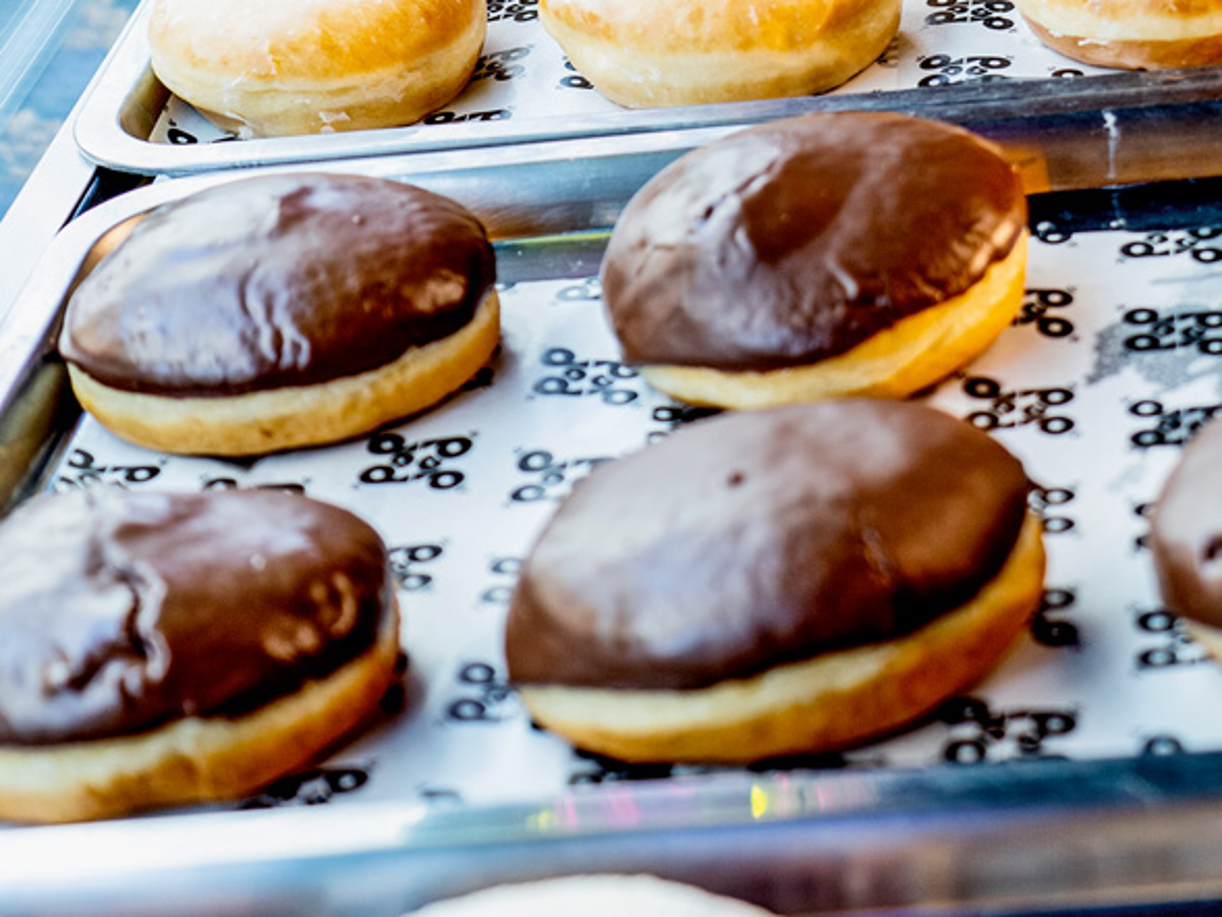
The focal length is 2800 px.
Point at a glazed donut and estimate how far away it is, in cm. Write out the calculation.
Location: (774, 581)
Edge pixels: (509, 656), (1028, 515)
Apparent size = sqrt((1028 - 509)**2 + (656 - 515)**2) = 538 px
True size ~ 10.1 cm
Distance = focal length * true size / apparent size = 2800 * 10.1 / 538 = 52.6 cm
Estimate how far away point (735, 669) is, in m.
0.517
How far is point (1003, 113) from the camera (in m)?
0.637
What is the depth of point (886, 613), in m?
0.519
